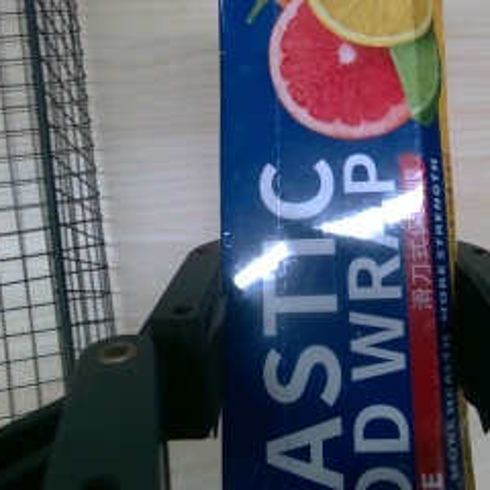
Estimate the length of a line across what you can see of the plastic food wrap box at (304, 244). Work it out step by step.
Physical size ≈ 4.3 cm
Endpoints: (222, 245), (457, 244)
Apparent size = √((457 − 222)² + (245 − 244)²) = 235 px
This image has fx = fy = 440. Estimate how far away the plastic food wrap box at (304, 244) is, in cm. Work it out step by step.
Depth = focal length × physical size ÷ apparent size = 440 × 4.3 ÷ 235 = 8.1 cm
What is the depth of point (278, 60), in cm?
8.5
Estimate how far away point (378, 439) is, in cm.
7.4
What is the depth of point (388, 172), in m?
0.081
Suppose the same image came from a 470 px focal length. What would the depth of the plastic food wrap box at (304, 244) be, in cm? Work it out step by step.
Depth = focal length × physical size ÷ apparent size = 470 × 4.3 ÷ 235 = 8.6 cm
